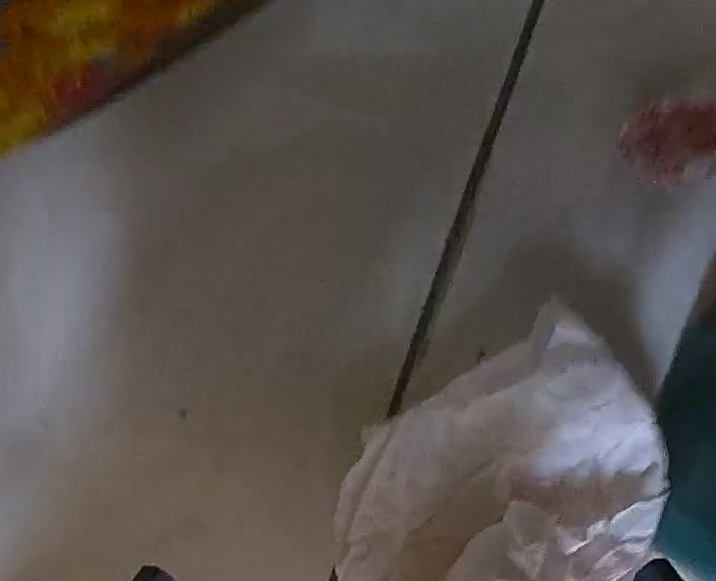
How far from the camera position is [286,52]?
12.7 cm

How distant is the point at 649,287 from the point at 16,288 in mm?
145

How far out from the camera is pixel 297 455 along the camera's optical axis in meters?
0.134

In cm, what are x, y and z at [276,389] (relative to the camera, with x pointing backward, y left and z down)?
(-13.3, 1.8, 2.1)

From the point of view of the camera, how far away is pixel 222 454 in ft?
0.436

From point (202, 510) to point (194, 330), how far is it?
1.60 inches

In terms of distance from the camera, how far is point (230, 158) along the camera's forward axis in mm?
128

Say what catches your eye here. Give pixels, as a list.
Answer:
- paper wad (508,538)

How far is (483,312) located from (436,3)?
0.231ft

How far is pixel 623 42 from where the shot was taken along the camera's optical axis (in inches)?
5.23

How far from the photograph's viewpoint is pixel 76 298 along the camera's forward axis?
0.411ft

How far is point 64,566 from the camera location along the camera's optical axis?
126 millimetres

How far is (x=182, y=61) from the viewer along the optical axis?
12.5 cm

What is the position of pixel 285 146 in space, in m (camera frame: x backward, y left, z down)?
(-0.129, 0.015, -0.030)

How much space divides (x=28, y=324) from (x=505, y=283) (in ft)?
0.344
